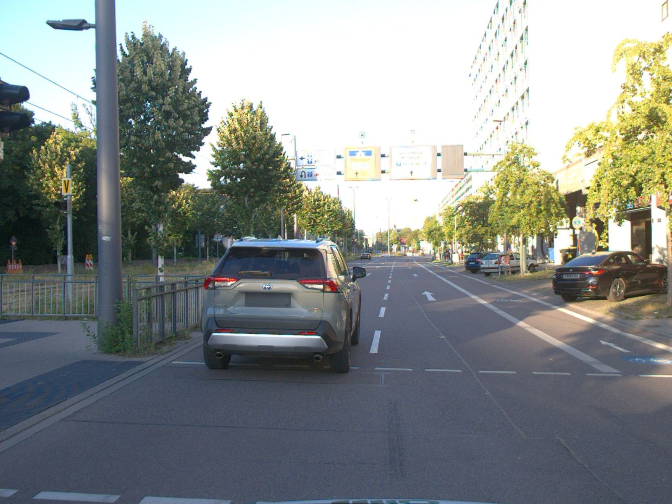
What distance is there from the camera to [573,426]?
6.34m

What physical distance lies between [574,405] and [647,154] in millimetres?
11153

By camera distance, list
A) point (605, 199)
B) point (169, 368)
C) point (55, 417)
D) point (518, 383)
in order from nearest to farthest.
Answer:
point (55, 417)
point (518, 383)
point (169, 368)
point (605, 199)

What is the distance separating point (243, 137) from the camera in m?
27.2

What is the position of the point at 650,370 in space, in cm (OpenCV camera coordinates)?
(445, 160, 952)

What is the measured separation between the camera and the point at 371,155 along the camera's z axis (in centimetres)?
4013

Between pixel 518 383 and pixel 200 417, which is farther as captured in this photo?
pixel 518 383

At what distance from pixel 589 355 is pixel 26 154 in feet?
165

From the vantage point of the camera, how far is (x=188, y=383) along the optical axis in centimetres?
831

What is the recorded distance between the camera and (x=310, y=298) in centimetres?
746

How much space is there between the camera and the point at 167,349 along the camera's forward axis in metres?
10.9

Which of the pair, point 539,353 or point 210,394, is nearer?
point 210,394

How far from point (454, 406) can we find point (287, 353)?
186cm

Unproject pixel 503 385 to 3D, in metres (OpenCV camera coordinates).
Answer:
(2.06, 1.57, 8.30)

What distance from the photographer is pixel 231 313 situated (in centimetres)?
752

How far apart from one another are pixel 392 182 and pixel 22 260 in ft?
112

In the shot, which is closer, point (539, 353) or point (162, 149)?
point (539, 353)

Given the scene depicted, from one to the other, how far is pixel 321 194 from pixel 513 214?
1297 inches

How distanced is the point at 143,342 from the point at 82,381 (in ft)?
5.53

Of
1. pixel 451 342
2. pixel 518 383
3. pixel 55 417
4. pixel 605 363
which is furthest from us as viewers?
pixel 451 342

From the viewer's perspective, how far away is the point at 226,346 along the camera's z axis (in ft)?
24.4

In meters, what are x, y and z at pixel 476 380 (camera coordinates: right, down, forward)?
(1.79, 1.56, 8.63)

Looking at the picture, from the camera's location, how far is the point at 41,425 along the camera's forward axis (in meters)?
6.25
